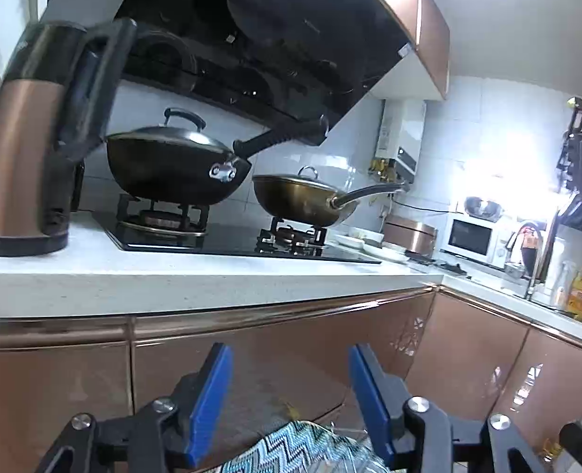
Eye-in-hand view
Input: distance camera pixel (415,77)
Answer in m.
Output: 1.099
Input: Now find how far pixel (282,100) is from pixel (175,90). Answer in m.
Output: 0.356
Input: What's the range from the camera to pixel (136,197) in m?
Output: 0.524
